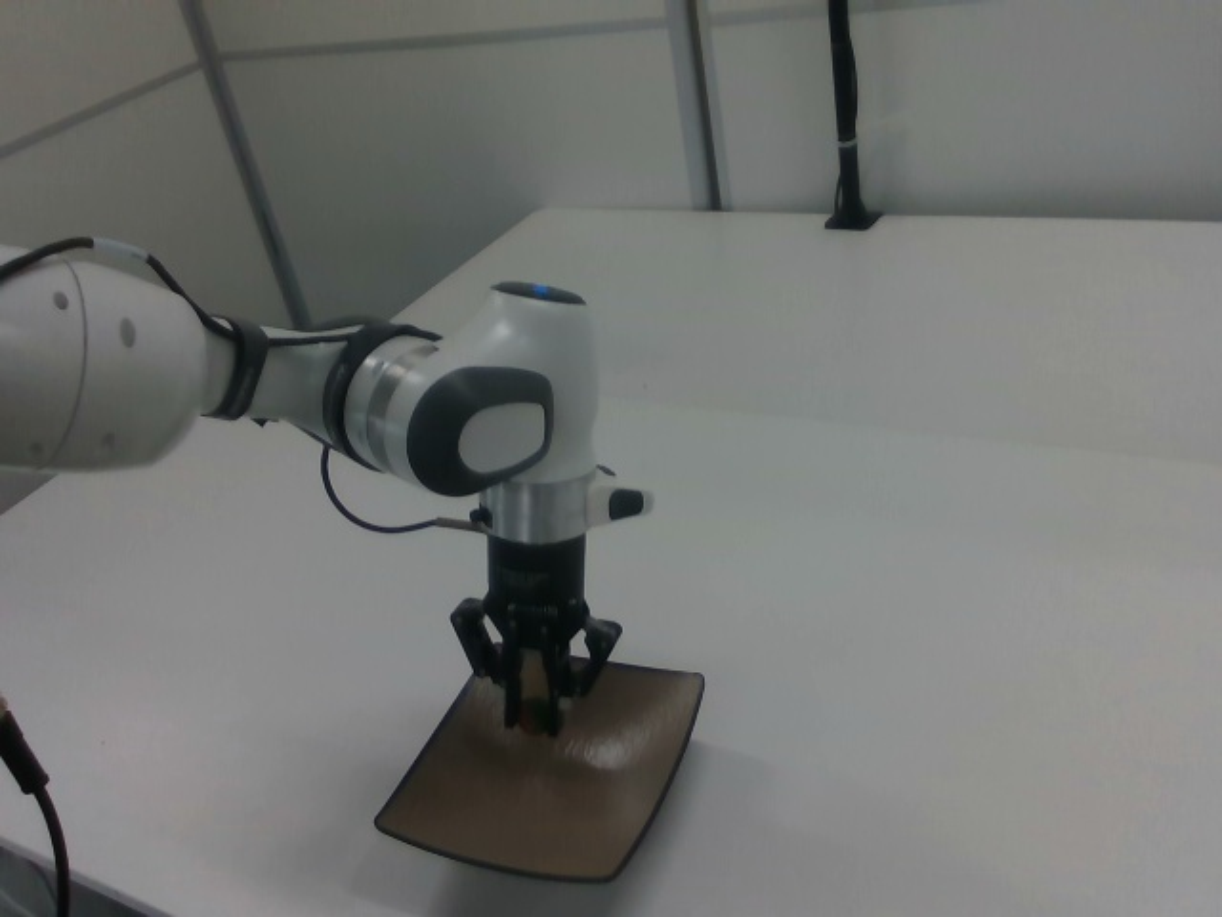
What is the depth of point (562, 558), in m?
0.850
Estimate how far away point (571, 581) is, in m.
0.865
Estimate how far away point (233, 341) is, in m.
0.731
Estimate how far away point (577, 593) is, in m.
0.875
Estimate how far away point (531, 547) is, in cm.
85.2
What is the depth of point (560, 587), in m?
0.858
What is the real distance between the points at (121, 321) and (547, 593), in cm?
38.5
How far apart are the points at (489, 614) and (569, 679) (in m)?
0.081
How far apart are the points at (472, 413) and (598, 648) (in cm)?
24.1
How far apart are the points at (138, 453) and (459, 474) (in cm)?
21.0
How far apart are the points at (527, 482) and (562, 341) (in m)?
0.104
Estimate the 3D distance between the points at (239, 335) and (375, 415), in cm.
9.9
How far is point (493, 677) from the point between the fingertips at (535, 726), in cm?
5.5
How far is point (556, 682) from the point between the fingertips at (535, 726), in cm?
5.8
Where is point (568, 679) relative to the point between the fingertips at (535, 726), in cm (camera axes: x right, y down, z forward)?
2.7, -4.4, -2.9
